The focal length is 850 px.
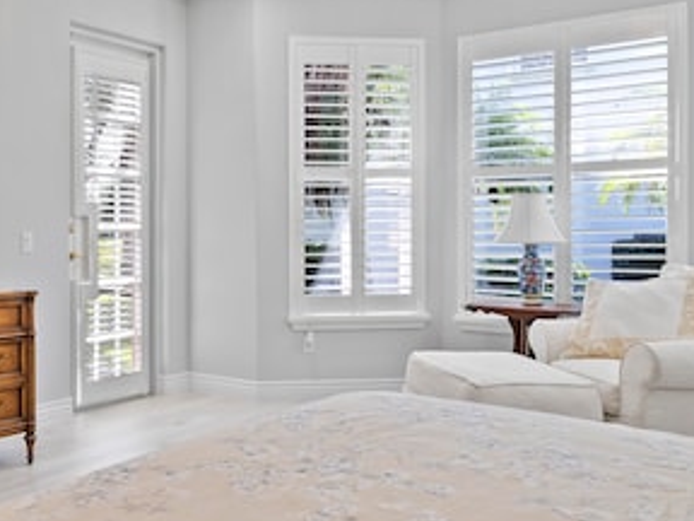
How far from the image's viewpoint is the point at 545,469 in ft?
5.30

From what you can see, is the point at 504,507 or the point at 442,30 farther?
the point at 442,30

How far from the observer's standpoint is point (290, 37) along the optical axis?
530cm

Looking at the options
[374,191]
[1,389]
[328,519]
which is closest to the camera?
[328,519]

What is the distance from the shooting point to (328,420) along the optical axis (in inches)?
76.5

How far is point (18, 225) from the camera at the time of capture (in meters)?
4.30

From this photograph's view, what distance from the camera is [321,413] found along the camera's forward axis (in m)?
2.02

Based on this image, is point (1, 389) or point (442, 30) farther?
point (442, 30)

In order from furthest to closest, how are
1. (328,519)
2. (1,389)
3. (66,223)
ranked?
1. (66,223)
2. (1,389)
3. (328,519)

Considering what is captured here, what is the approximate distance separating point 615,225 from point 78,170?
10.1 feet

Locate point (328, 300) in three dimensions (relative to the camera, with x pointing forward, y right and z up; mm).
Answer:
(5396, -129, -247)

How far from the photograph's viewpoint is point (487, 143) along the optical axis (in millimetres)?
5388

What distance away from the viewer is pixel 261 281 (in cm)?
529

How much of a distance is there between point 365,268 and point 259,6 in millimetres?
1783

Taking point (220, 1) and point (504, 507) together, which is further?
point (220, 1)

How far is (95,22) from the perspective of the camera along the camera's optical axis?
15.7ft

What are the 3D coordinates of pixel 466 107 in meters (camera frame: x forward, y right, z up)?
(5.46, 0.73, 0.97)

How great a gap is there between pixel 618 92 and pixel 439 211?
49.0 inches

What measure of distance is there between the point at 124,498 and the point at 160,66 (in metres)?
4.40

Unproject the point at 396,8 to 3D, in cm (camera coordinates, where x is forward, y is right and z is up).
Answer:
(545, 30, 161)

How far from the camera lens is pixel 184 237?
18.0 feet

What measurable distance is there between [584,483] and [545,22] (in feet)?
13.6

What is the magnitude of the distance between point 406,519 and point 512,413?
0.88m
